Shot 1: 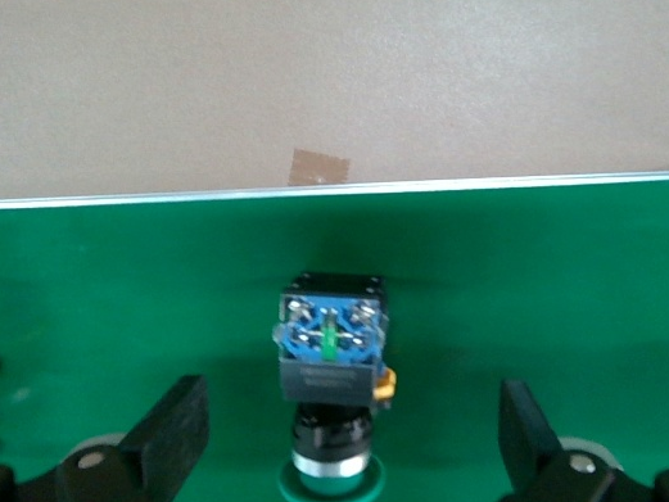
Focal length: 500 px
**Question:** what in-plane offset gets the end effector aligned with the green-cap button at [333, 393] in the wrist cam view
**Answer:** To center the green-cap button at [333, 393] on the tool axis, the gripper moves 0.9 centimeters left and 0.3 centimeters down.

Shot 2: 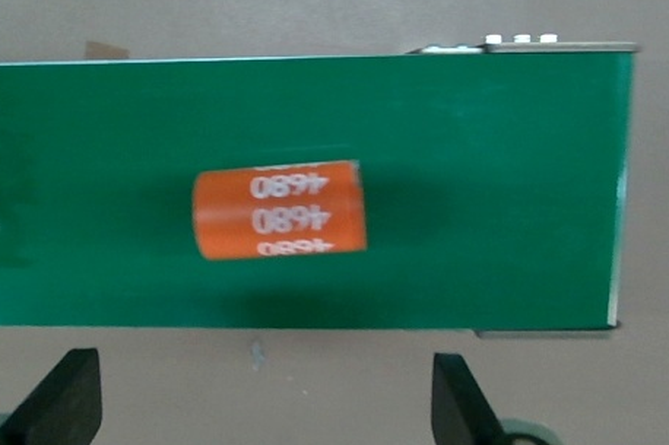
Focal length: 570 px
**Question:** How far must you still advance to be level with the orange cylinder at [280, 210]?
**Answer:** Along the tool axis, the orange cylinder at [280, 210] sits beyond the tool tip by 10.6 centimeters.

